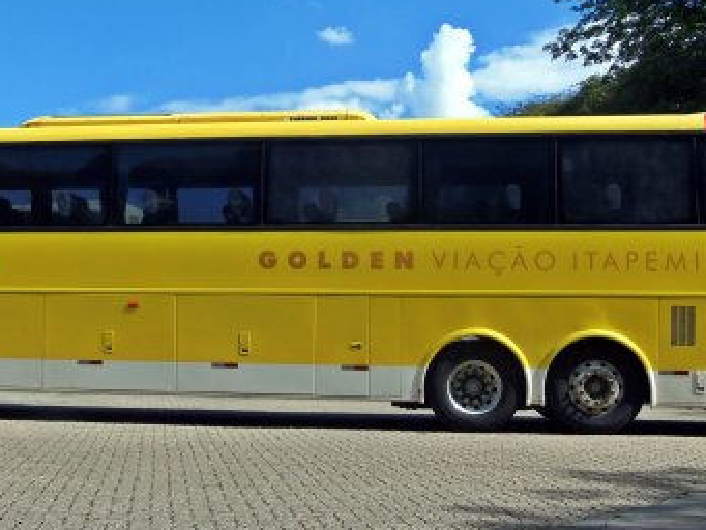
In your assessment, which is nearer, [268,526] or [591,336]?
[268,526]

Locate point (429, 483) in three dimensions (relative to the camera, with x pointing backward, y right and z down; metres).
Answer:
(-9.11, 0.62, 1.80)

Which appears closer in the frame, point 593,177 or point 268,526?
point 268,526

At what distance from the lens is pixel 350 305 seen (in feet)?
44.6

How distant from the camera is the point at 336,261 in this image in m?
13.6

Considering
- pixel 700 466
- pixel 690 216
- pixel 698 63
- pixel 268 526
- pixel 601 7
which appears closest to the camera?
pixel 268 526

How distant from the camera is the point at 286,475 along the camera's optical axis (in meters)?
9.48

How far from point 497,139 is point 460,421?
3.45m

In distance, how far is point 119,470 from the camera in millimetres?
9516

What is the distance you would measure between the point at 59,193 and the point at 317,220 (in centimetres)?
342

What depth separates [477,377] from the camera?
13.6 meters

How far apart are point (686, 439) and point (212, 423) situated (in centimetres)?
602

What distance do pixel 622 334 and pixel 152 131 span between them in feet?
20.8

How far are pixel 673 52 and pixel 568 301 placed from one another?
595 inches

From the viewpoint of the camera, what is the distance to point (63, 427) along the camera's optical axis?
538 inches

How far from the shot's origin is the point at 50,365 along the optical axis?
14064 mm

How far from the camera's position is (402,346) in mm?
13589

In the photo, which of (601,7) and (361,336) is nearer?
(361,336)

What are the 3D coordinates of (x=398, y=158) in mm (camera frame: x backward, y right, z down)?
(-13609, 549, -1312)

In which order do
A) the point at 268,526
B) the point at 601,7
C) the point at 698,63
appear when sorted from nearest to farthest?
the point at 268,526, the point at 698,63, the point at 601,7

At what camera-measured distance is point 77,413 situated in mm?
16029

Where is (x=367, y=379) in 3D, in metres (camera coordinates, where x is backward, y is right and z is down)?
(-13.63, 0.17, 1.42)

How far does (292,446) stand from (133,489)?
3.61 m
